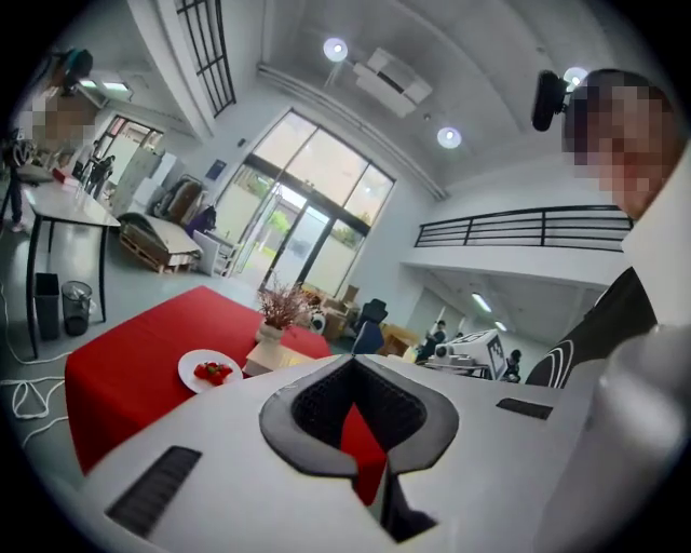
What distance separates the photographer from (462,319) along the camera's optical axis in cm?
531.3

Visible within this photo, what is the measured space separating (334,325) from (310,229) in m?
2.237

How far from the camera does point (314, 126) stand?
3324 millimetres

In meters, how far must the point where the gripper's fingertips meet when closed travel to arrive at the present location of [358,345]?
1.777

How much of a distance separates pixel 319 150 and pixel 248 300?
3805mm

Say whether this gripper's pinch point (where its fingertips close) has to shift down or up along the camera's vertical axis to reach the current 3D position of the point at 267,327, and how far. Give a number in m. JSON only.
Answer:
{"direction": "down", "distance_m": 0.127}

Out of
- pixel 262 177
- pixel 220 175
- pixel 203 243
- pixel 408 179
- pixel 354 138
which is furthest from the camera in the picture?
pixel 408 179

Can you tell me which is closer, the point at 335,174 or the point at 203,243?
the point at 203,243

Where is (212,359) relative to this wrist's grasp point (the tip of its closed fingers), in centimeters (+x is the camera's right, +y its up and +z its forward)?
(-34.8, -15.5, 19.9)

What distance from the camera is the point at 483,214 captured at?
109.90 inches

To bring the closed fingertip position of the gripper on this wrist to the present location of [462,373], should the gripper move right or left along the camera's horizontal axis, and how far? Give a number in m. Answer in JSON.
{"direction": "right", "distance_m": 0.142}

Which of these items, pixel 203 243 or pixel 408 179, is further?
pixel 408 179

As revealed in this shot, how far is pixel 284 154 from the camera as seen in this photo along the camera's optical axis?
3.215 meters

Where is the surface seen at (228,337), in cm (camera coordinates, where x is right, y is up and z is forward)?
(-39.1, -20.2, 44.0)

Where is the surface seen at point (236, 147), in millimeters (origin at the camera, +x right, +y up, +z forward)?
(-2446, 2793, 2601)

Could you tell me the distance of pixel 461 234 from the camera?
10.331ft

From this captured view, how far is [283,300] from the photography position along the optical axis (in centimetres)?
50.0

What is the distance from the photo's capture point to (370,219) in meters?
4.128

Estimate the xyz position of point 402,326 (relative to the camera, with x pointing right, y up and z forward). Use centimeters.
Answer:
(154.9, -151.0, 454.8)

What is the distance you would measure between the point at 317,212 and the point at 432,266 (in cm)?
294.3

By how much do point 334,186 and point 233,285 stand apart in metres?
3.175

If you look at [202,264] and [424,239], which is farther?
[424,239]

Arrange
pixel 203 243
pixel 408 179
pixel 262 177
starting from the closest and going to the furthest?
1. pixel 203 243
2. pixel 262 177
3. pixel 408 179

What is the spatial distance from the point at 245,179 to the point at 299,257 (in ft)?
7.270

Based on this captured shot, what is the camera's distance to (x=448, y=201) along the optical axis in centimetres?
393.7

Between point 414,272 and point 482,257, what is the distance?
2.132m

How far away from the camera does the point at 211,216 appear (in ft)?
7.945
